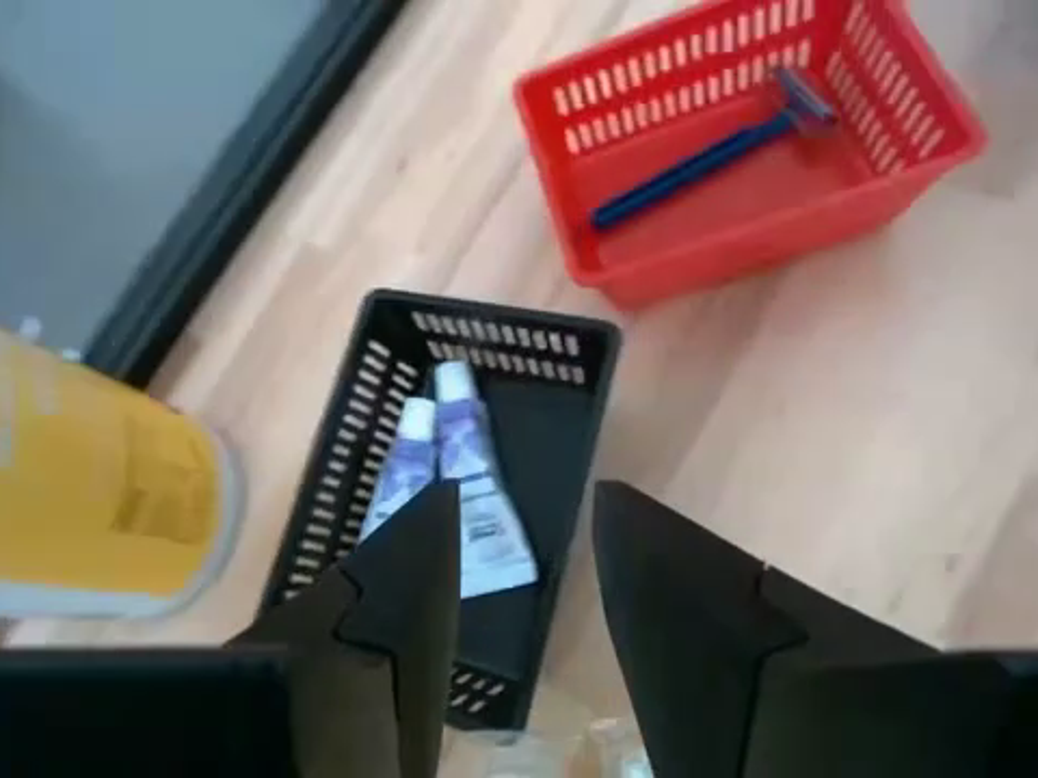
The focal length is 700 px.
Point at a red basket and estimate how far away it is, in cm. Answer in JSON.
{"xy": [626, 106], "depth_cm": 33.2}
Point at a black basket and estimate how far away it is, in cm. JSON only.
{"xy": [539, 355], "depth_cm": 30.0}
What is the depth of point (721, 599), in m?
0.067
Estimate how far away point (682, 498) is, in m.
0.291
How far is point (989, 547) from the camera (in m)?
0.253
